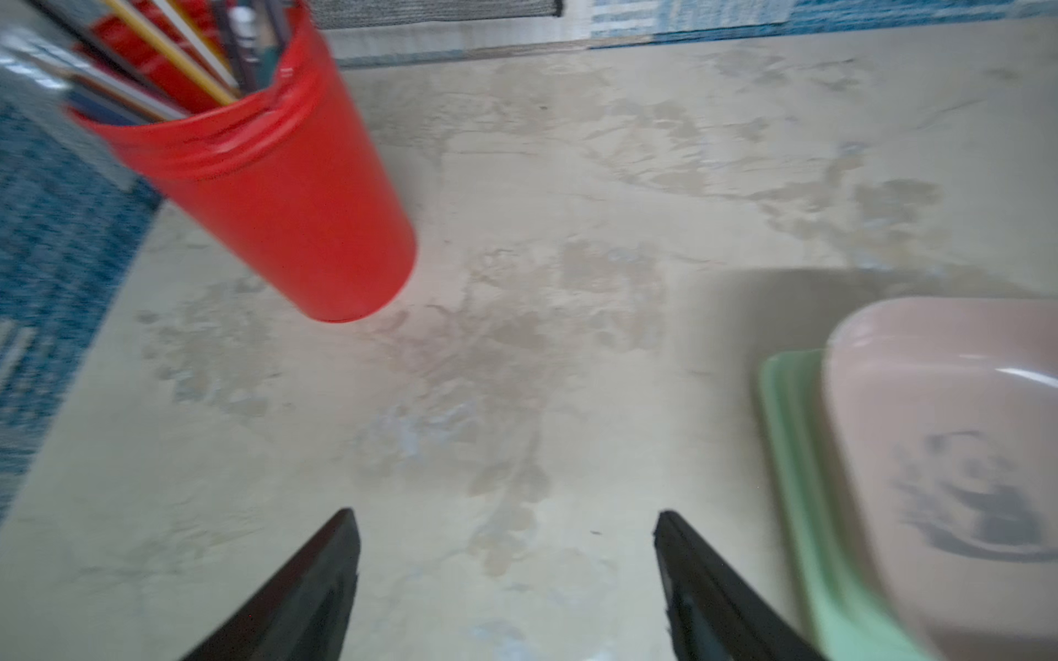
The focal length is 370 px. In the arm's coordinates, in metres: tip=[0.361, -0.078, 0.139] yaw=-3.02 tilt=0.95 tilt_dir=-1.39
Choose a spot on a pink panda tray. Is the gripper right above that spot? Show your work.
Pink panda tray: at (938, 370)
Going straight down, the gripper lands at: (529, 528)
Gap right in the image ~ 0.241 m
Gap up in the image ~ 0.076 m
Image right, in the arm's axes = (cos(yaw), sin(yaw)) = (cos(-3.02), sin(-3.02)) = (-0.993, -0.121)
Image up, in the arm's axes = (-sin(yaw), cos(yaw)) = (0.121, -0.993)
Move = gap right * image right + gap up * image up = 0.241 * (-0.993, -0.121) + 0.076 * (0.121, -0.993) = (-0.230, -0.105) m
Target = tip + move = (0.361, -0.078) + (-0.230, -0.105) = (0.131, -0.183) m
Length of the move = sqrt((-0.230)**2 + (-0.105)**2) = 0.253 m
Lined up (within 0.02 m)? 0.253 >= 0.02, so no
